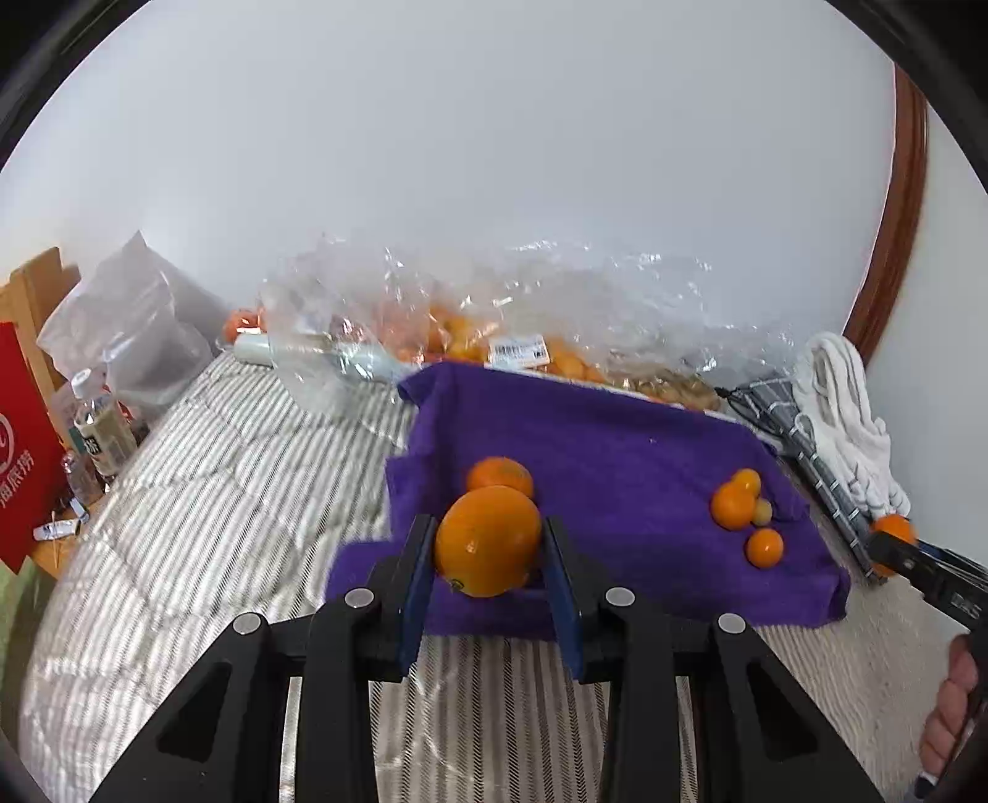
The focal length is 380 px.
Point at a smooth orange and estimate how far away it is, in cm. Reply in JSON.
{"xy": [488, 541], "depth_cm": 10.3}
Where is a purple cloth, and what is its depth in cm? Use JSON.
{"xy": [618, 445], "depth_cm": 32.5}
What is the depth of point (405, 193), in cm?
35.7
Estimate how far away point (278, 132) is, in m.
0.286
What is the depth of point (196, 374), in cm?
38.7
